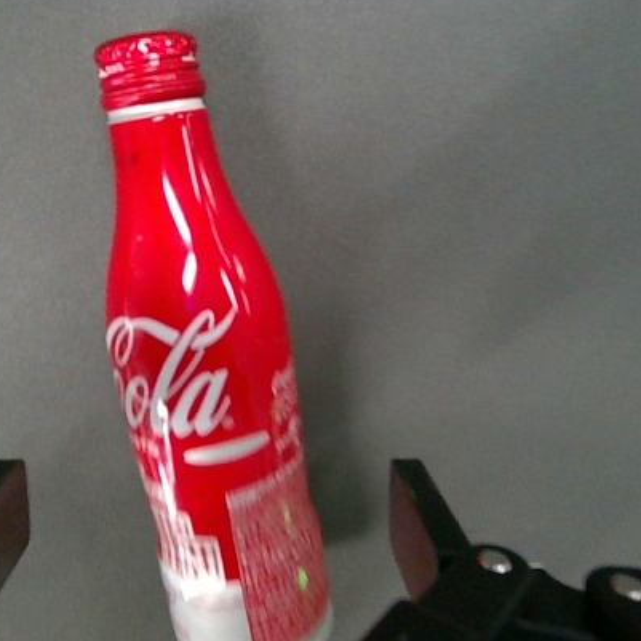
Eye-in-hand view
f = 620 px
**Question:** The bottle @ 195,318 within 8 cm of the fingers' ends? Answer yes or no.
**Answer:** yes

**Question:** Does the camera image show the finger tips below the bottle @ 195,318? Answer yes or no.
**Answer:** yes

